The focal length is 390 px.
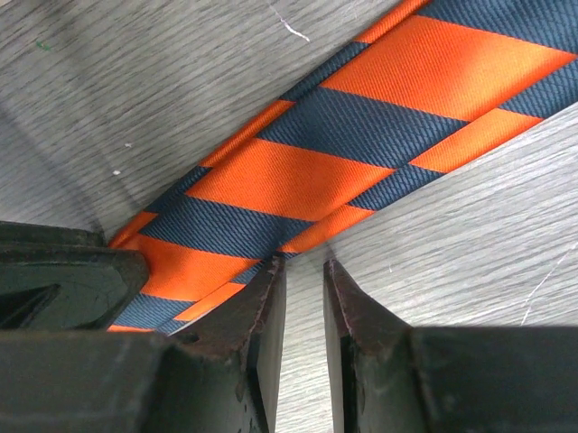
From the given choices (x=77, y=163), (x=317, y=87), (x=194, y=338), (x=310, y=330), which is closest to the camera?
(x=194, y=338)

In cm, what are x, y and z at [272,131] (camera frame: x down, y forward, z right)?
(-2.7, 12.4, -0.5)

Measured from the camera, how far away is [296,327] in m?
0.164

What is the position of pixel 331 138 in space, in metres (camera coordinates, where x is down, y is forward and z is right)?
(-0.024, 0.122, 0.014)

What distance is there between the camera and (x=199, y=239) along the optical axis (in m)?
0.139

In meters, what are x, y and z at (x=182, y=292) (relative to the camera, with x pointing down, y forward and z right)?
(0.029, 0.148, -0.039)

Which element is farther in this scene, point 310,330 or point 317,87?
point 310,330

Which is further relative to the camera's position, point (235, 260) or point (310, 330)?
point (310, 330)

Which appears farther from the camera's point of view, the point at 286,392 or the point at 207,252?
the point at 286,392

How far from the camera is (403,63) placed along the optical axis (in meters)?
0.112

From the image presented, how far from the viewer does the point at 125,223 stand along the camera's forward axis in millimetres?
148

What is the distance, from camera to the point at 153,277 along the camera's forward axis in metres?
0.147

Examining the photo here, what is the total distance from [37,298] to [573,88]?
0.161 m

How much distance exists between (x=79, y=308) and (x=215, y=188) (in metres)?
0.054

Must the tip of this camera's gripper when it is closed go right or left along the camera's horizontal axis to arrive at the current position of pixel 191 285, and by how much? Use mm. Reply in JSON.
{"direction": "left", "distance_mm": 42}

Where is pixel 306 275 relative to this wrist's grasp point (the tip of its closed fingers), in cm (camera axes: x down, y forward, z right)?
(0.3, 0.3, 0.1)

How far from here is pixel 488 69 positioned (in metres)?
0.108

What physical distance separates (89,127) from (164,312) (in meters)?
0.072

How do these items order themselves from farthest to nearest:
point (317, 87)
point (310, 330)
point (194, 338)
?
point (310, 330) → point (317, 87) → point (194, 338)

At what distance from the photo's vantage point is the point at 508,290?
0.483 ft

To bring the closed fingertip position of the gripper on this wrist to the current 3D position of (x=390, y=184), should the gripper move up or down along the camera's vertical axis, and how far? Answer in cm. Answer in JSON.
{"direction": "up", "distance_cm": 3.1}

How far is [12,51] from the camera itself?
125mm

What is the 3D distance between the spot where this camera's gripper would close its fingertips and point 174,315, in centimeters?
5.4

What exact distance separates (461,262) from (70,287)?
130 mm

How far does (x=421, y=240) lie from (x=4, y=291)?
0.125m

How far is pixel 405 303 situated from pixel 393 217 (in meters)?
0.039

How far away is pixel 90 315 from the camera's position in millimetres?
123
